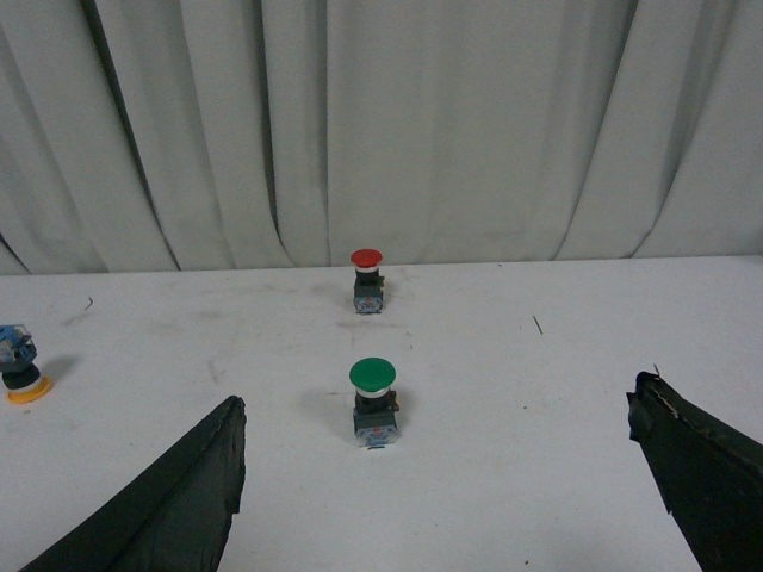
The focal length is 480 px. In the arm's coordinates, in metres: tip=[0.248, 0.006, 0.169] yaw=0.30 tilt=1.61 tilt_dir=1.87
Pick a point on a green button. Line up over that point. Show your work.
Green button: at (372, 374)
Spot straight below the gripper: below the picture
Gap right in the picture ≈ -0.022 m
Gap up in the picture ≈ 0.239 m
Picture right, in the arm's axes = (cos(yaw), sin(yaw)) = (cos(0.30), sin(0.30)) = (0.955, 0.296)
Picture up, in the arm's axes = (-sin(yaw), cos(yaw)) = (-0.296, 0.955)
Move = gap right × picture right + gap up × picture up = -0.022 × (0.955, 0.296) + 0.239 × (-0.296, 0.955) = (-0.092, 0.222) m
Target = tip + move = (0.248, 0.006) + (-0.092, 0.222) = (0.156, 0.228) m
Distance to move = √((-0.092)² + 0.222²) = 0.240 m
Already lined up (within 0.02 m)? 0.240 ≥ 0.02, so no
